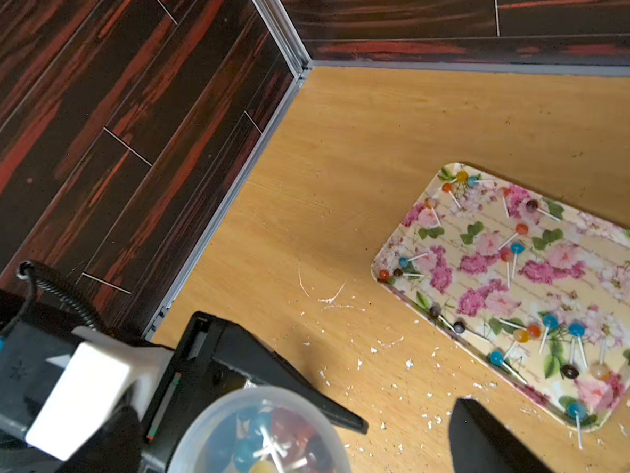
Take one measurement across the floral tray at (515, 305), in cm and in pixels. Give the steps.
Physical size: about 21.9 cm
Edges: (476, 360), (584, 210)
Apparent size = sqrt((584 - 476)^2 + (360 - 210)^2) = 185 px
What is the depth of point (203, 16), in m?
0.705
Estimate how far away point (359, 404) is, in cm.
47.8
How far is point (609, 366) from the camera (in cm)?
37.3
